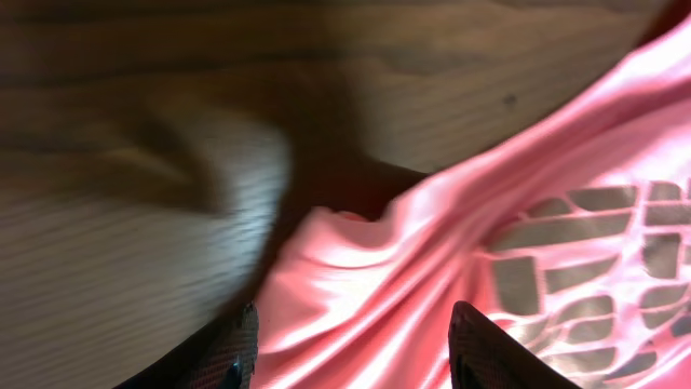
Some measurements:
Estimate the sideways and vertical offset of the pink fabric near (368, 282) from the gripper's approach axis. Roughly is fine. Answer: 1 cm to the right, 2 cm down
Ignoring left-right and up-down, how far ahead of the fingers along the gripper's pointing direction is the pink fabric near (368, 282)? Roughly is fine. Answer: Approx. 4 cm
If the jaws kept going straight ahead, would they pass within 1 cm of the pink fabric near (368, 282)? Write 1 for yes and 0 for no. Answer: 0
